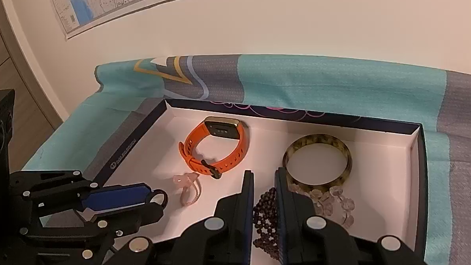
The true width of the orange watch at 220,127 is 0.068 meters.
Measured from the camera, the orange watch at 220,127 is 0.250 meters away.
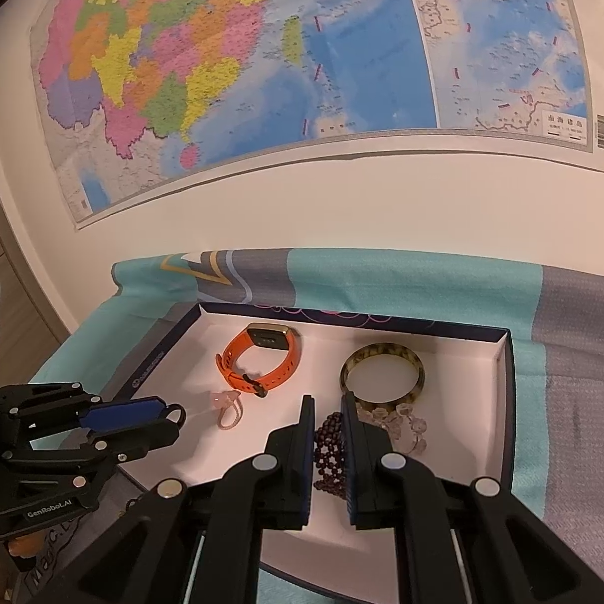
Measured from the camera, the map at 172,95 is 0.243 meters away.
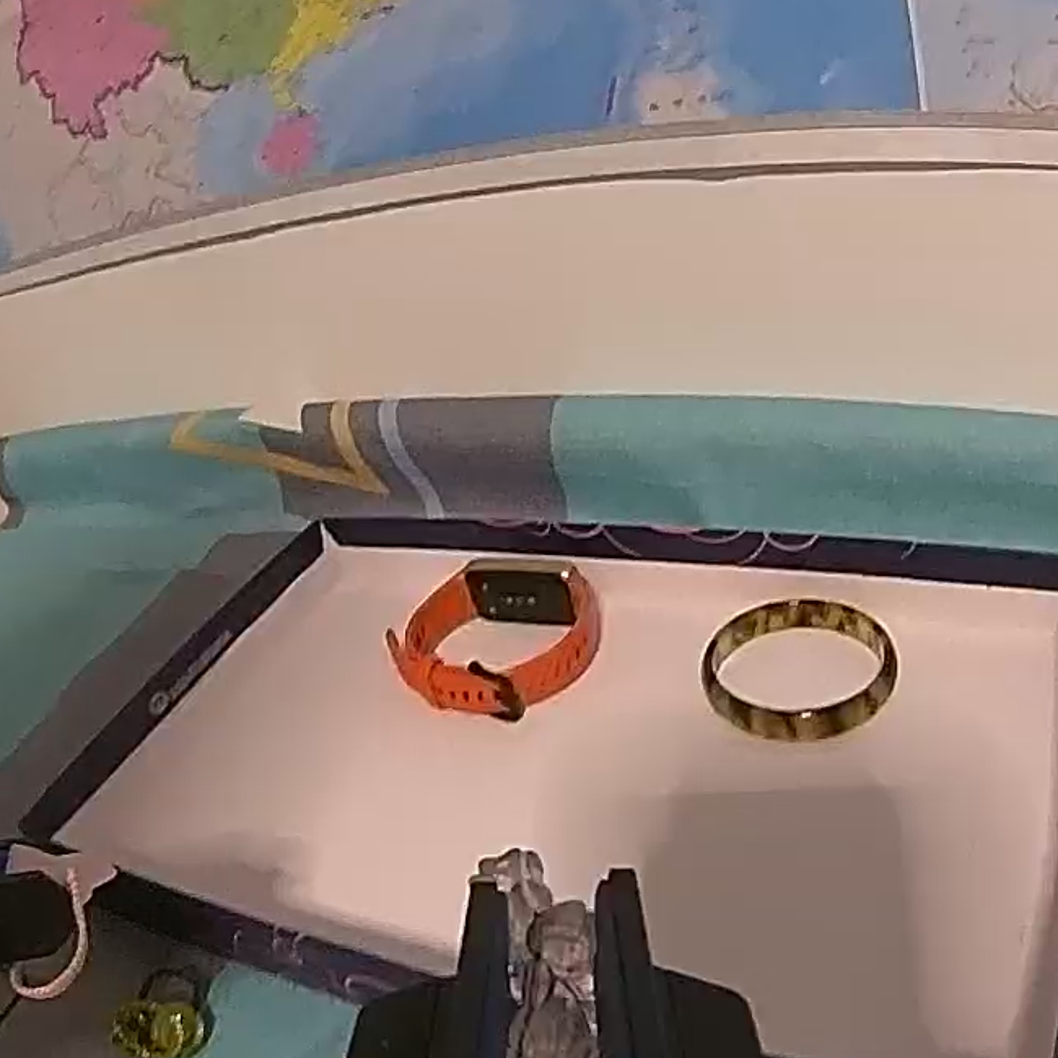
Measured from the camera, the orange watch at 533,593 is 0.353 meters away.
